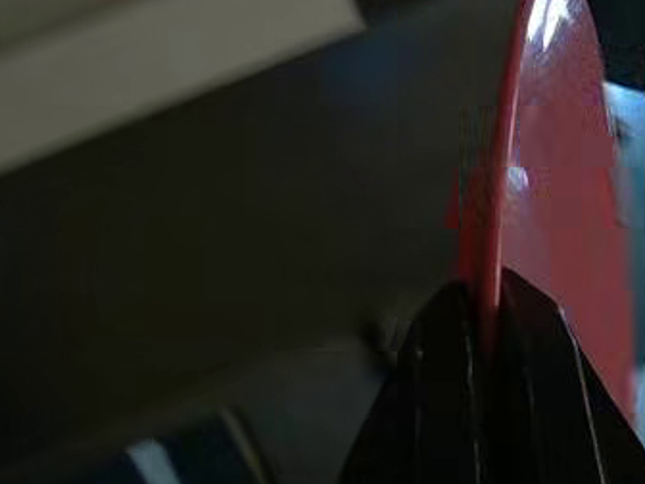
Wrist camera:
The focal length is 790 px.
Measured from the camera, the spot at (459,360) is 87 mm away.
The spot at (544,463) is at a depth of 72 mm.
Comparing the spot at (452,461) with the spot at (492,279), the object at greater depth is the spot at (492,279).
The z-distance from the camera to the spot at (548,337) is 86 mm.
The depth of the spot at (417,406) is 81 mm.
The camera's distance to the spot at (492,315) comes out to 93 mm.
